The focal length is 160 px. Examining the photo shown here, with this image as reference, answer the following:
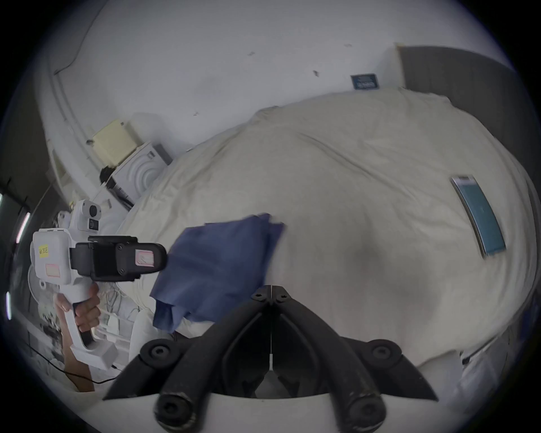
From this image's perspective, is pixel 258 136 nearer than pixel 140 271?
No

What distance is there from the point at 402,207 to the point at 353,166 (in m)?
0.134

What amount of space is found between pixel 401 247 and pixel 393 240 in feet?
0.051

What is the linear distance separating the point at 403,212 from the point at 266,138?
523mm

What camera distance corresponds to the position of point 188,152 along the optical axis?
116.3 cm

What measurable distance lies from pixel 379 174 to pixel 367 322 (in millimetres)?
251

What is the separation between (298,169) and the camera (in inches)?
14.02

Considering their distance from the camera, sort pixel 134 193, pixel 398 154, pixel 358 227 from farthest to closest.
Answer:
pixel 134 193 → pixel 398 154 → pixel 358 227

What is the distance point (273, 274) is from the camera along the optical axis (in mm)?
221

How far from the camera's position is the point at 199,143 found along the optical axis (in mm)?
1302

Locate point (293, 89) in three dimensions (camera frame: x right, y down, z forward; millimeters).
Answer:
(155, -840, 839)

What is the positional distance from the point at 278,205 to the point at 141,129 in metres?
1.935

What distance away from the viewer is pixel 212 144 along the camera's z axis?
2.933 ft

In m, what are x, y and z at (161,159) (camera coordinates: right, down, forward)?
(-1.114, -0.580, 1.327)

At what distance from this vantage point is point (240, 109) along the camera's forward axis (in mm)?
1011

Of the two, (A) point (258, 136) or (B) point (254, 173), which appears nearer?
(B) point (254, 173)

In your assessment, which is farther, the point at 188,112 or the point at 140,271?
the point at 188,112

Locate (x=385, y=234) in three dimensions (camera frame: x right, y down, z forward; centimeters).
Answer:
(16.2, 2.5, 18.6)

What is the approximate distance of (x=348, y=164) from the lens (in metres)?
0.299

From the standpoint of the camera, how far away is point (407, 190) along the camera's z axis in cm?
20.4

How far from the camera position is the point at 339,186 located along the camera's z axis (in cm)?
27.6

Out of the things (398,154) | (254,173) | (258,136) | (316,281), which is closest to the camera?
(316,281)

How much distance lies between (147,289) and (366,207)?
0.534m
